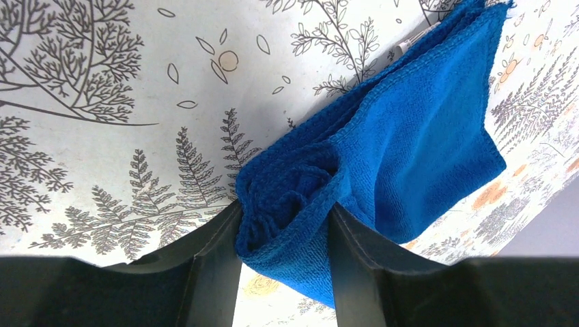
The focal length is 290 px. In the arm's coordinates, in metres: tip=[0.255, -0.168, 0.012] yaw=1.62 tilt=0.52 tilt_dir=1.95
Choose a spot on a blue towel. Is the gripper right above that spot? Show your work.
Blue towel: at (392, 153)
Where the gripper would land: (285, 204)
Gap right in the image ≈ 0.068 m
Gap up in the image ≈ 0.010 m
Image right, in the arm's axes = (cos(yaw), sin(yaw)) = (cos(1.62), sin(1.62)) = (-0.049, 0.999)
Image up, in the arm's axes = (-sin(yaw), cos(yaw)) = (-0.999, -0.049)
Move = gap right × image right + gap up × image up = 0.068 × (-0.049, 0.999) + 0.010 × (-0.999, -0.049) = (-0.013, 0.067) m
Target = tip + move = (0.255, -0.168) + (-0.013, 0.067) = (0.242, -0.101) m
Distance to move = √((-0.013)² + 0.067²) = 0.068 m
Lined up (within 0.02 m)? 0.068 ≥ 0.02, so no
